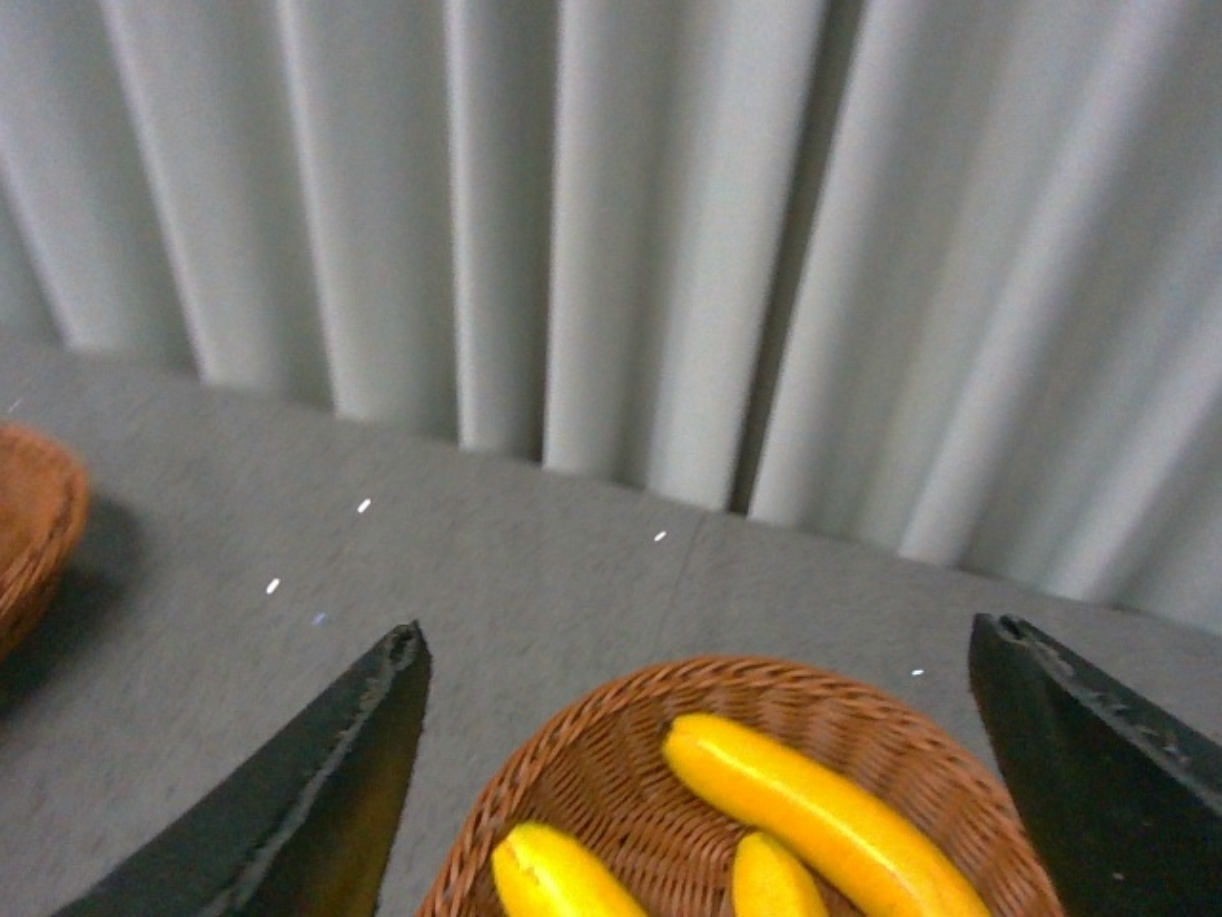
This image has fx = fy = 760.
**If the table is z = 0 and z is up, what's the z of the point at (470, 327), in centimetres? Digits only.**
11.8

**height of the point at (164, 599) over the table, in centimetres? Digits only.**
0.0

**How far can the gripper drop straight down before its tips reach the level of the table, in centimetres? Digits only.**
29.3

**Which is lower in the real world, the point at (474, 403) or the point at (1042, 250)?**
point at (474, 403)

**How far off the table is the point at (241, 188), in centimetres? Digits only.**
18.3

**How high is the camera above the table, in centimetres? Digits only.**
36.8

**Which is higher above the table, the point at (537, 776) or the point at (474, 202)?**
point at (474, 202)

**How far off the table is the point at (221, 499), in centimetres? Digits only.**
0.0

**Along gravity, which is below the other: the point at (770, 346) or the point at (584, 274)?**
point at (770, 346)

